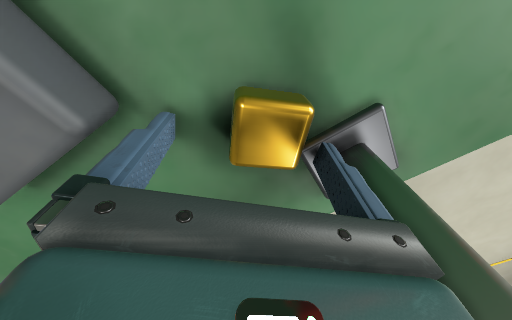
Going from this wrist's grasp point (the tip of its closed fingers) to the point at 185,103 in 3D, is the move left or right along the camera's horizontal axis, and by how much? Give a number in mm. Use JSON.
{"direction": "left", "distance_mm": 44}

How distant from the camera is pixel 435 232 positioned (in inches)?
3.71

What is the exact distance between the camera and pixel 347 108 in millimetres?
152

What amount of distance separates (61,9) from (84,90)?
1.67 inches

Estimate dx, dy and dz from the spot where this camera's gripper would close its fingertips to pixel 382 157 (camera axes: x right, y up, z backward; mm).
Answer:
(110, -13, -17)

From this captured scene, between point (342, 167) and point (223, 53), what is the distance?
0.338 feet

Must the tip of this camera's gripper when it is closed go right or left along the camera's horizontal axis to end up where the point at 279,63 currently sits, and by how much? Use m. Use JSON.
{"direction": "right", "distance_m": 0.020}

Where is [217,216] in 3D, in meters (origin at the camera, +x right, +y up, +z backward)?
(-0.011, -0.017, -0.060)

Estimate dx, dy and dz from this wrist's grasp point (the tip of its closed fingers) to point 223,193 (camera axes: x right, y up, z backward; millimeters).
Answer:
(-26, -47, -39)

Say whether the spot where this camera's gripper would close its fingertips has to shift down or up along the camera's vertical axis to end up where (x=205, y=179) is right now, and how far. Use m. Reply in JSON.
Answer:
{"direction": "down", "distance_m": 0.032}

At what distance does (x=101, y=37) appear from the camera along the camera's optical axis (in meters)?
0.115

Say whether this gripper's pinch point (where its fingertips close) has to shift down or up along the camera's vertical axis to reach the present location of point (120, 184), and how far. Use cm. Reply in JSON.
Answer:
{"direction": "down", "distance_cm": 2.5}

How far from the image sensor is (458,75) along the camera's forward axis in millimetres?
144

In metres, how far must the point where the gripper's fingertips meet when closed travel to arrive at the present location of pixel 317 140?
0.052

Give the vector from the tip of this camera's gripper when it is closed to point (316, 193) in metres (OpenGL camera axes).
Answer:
(0.065, -0.048, -0.049)

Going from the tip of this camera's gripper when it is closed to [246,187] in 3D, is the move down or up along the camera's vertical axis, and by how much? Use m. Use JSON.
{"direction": "down", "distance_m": 0.041}

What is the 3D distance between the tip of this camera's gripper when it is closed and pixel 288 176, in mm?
57

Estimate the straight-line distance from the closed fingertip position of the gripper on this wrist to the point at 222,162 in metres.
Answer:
0.035

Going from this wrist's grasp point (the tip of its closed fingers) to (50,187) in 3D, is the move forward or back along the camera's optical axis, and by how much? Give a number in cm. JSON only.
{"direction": "forward", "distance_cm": 2.0}

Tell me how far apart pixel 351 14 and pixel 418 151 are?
134mm
